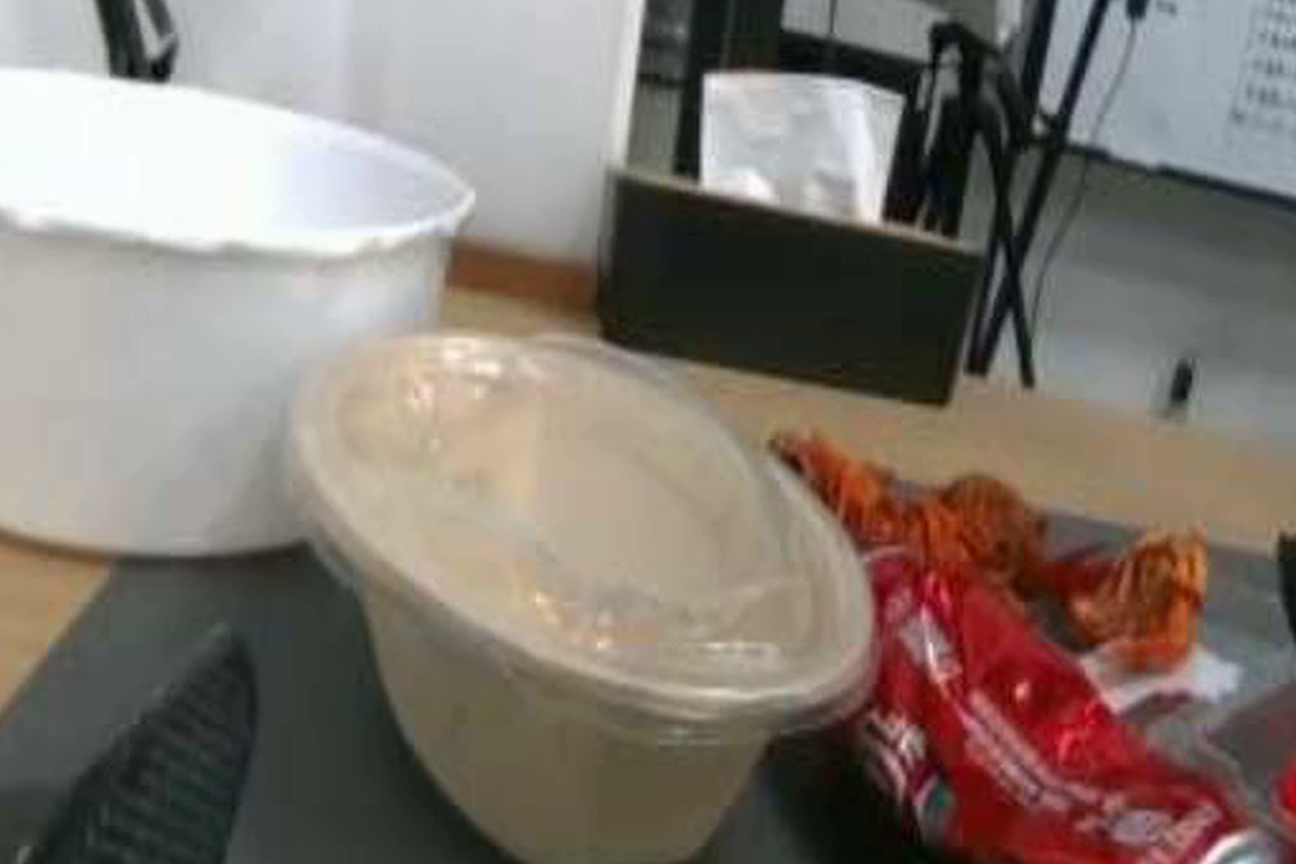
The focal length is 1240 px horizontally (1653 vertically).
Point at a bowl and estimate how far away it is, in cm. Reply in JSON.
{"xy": [611, 598], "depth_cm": 28.1}
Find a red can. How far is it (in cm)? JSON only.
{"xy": [1086, 847], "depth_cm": 28.5}
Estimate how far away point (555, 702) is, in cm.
25.6
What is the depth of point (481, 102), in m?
0.79
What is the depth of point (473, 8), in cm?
77.3
